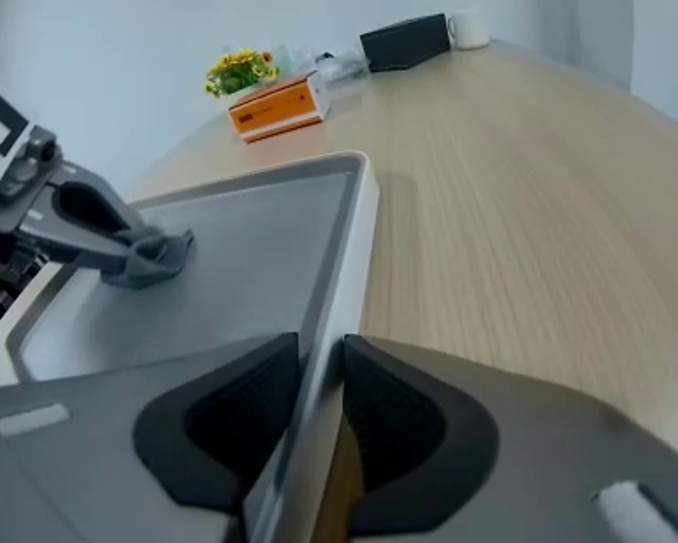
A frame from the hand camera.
viewer distance to the point at (262, 399): 86 mm
the point at (262, 399) distance from the point at (466, 322): 92 mm
depth at the point at (367, 375): 94 mm
est. distance the point at (367, 375) to the point at (125, 206): 256 mm
straight-line distance the point at (171, 92) to the point at (331, 106): 802 mm
